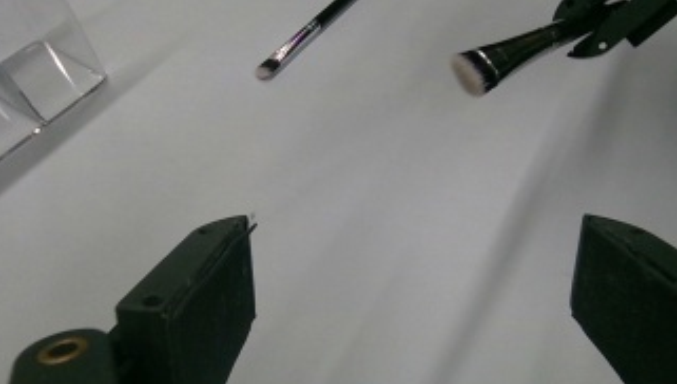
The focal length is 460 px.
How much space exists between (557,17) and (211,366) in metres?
0.16

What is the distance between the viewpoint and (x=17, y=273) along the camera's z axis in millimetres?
200

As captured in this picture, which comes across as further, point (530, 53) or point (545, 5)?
point (545, 5)

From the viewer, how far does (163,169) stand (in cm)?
23.1

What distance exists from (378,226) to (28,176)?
0.17 m

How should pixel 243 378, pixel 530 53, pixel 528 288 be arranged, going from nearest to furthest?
pixel 530 53 → pixel 243 378 → pixel 528 288

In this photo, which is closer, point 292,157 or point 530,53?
point 530,53

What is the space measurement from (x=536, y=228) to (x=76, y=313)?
205 millimetres

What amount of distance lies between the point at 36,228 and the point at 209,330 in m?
0.18

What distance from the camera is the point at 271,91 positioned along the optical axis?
0.857 feet

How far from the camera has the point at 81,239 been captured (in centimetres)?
20.9

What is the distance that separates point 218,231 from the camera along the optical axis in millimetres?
92

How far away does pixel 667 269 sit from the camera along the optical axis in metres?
0.07

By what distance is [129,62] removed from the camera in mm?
273

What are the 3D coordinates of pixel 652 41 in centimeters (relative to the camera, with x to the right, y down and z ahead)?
(20.4, -9.8, 28.9)

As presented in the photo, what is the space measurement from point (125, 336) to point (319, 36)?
0.821 ft

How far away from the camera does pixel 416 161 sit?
0.23 meters

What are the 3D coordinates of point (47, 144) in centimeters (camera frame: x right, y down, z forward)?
(-14.6, -2.3, 23.9)

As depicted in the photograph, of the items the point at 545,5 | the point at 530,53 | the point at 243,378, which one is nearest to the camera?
the point at 530,53

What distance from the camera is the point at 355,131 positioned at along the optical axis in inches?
9.67

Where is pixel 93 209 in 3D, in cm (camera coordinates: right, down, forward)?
(-11.3, 0.9, 21.8)

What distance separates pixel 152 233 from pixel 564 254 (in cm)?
18.9

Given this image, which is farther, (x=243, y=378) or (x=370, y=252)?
(x=370, y=252)
